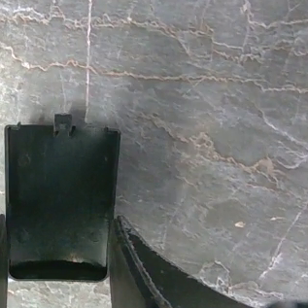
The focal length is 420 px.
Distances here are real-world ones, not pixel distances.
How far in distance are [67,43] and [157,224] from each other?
2.86 inches

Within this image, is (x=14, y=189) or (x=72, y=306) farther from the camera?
(x=72, y=306)

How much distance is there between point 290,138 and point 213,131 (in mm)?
26

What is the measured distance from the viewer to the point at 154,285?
86 mm

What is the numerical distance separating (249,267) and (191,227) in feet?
0.088

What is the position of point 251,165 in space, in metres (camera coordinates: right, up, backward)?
(0.033, -0.004, -0.157)

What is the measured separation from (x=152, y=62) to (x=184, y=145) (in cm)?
3.1

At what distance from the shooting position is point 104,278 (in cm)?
15.1

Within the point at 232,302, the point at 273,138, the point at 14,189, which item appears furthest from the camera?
the point at 273,138

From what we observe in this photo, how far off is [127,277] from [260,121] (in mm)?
81

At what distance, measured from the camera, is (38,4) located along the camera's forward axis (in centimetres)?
14.0

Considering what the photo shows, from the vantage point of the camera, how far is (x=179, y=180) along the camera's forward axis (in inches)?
6.15

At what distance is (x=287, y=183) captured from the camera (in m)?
0.159

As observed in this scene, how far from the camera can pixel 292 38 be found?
0.489 ft

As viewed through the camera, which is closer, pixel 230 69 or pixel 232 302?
pixel 232 302

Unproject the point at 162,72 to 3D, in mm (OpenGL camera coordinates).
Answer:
(2, 28, -148)

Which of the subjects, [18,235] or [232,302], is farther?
[18,235]

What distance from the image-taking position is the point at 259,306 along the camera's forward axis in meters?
0.169

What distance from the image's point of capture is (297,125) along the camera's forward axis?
6.12 inches

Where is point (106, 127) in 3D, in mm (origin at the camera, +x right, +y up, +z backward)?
(-17, 9, -150)

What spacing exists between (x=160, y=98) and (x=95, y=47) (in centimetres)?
2.8

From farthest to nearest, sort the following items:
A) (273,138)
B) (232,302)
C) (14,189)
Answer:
(273,138)
(14,189)
(232,302)

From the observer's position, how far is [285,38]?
0.149 meters
